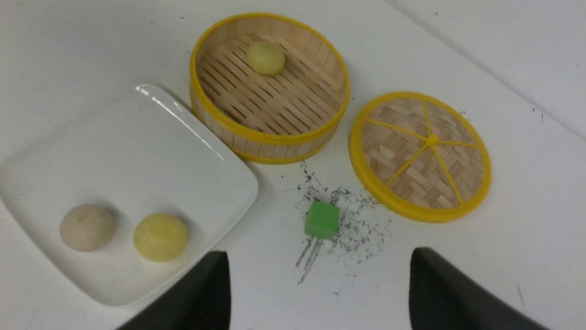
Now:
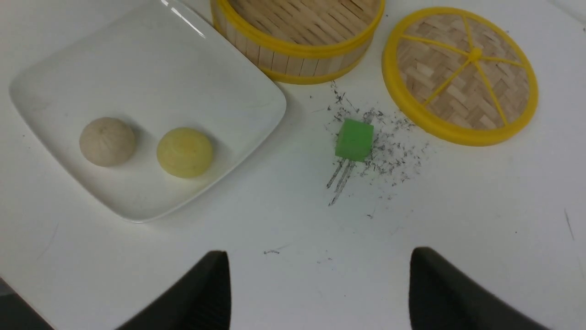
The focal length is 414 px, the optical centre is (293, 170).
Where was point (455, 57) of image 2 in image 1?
[414, 140]
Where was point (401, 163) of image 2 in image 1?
[366, 240]
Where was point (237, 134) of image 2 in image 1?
[212, 214]
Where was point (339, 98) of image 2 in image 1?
[308, 177]
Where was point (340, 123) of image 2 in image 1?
[309, 201]
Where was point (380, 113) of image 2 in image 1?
[346, 192]
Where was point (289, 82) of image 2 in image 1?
[261, 163]
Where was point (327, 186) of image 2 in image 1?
[296, 264]
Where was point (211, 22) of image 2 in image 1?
[190, 106]
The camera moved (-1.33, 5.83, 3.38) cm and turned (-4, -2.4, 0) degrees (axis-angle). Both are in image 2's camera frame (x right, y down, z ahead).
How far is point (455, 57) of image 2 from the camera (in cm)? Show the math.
In image 1: (414, 140)
Lens distortion: small
Corrected for the turn = (414, 140) rotated by (4, 2.4, 0) degrees = (434, 110)
Disparity in y = 110 − 57 = 53 px
Pixels from centre = 110 − 170 = -60 px
Depth = (focal length × move down − pixels from centre × move ahead) / disparity = (414 × 5.83 − (-60) × 3.38) / 53 = (2413.62 − (-202.8)) / 53 = 2616.42 / 53 = 49.4 cm
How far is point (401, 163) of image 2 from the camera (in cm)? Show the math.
In image 1: (366, 240)
Lens distortion: small
Corrected for the turn = (366, 240) rotated by (4, 2.4, 0) degrees = (383, 211)
Disparity in y = 211 − 163 = 48 px
Pixels from centre = 211 − 170 = 41 px
Depth = (focal length × move down − pixels from centre × move ahead) / disparity = (414 × 5.83 − 41 × 3.38) / 48 = (2413.62 − 138.58) / 48 = 2275.04 / 48 = 47.4 cm
